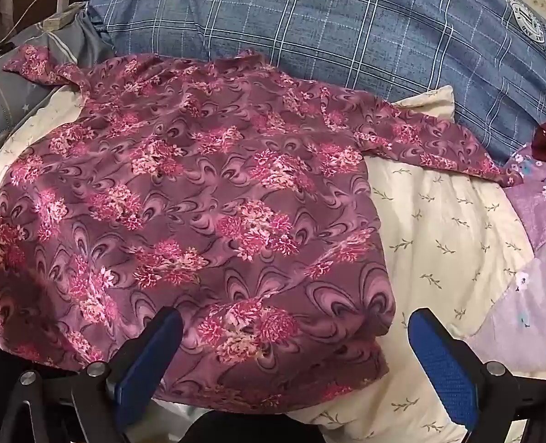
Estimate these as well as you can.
The camera sees the point at (417, 315) at a depth of 9.9 cm.
The camera sees the point at (227, 70) at a depth of 41.7 cm.
The camera sees the point at (298, 81) at a depth of 41.8 cm.
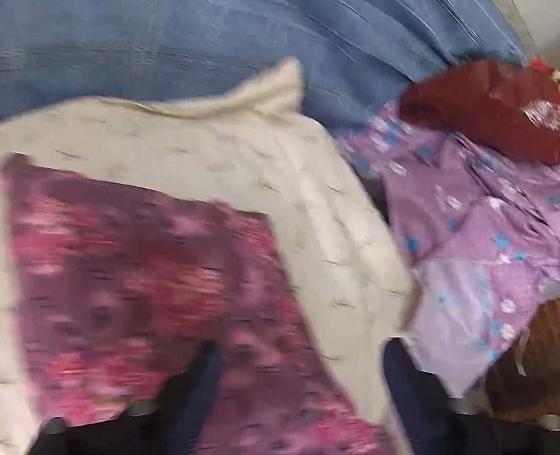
The camera sees the point at (473, 315) at a depth of 36.9 cm.
The camera sees the point at (481, 181) at a depth of 46.3 cm.
The camera sees the point at (159, 350) at a depth of 18.1 cm.
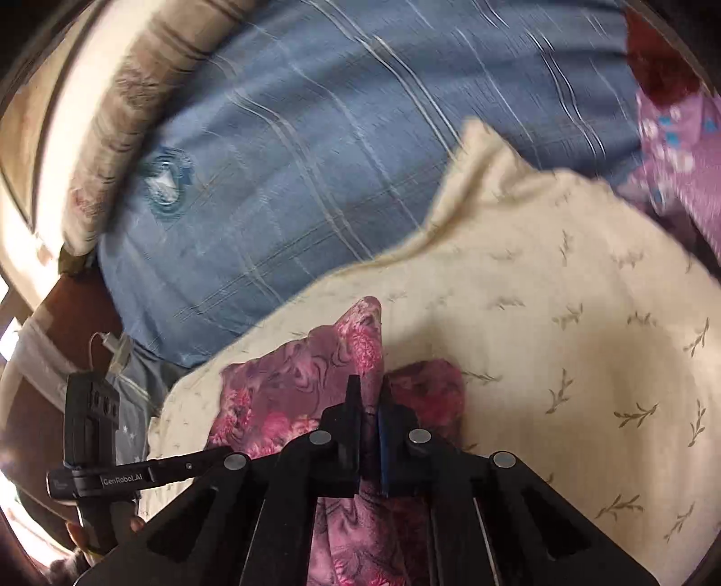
The camera sees the point at (248, 189) at a depth of 32.1 cm.
The camera sees the point at (295, 316) at a depth of 31.8 cm.
The camera sees the point at (491, 229) at a depth of 21.3 cm.
